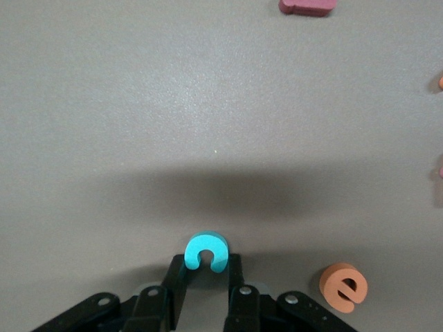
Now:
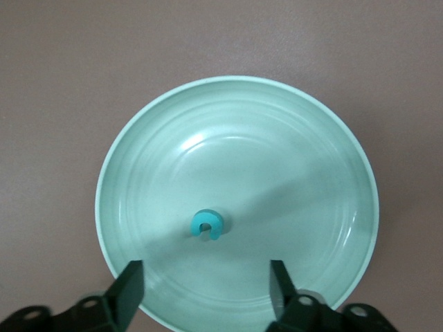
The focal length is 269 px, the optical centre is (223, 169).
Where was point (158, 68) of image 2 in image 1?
out of view
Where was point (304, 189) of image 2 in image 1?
out of view
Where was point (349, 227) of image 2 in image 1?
out of view
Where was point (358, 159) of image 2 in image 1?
out of view
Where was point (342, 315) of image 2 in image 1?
on the gripper
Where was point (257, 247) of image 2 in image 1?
out of view
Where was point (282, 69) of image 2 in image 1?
out of view
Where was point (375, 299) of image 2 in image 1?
out of view
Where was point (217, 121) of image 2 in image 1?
out of view
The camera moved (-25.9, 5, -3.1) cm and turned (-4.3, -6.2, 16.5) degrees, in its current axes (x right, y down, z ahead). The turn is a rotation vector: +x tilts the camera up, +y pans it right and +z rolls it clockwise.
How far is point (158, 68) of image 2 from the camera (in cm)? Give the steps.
Same point in image 1: out of view, so can't triangulate
Estimated depth ≈ 19.5 cm
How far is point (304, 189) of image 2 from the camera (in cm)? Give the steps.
Same point in image 1: out of view, so can't triangulate
Estimated depth ≈ 19.9 cm
